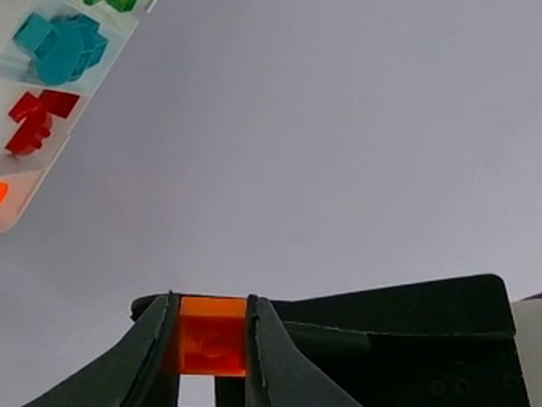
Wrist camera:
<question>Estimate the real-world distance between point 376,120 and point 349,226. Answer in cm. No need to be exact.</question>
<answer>13 cm.</answer>
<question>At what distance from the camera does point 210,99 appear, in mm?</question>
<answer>775 mm.</answer>
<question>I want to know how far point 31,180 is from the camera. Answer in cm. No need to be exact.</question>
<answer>73 cm.</answer>
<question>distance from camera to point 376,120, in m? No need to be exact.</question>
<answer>0.77 m.</answer>
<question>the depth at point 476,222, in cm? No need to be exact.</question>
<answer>78 cm.</answer>
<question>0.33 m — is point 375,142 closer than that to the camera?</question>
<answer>No.</answer>
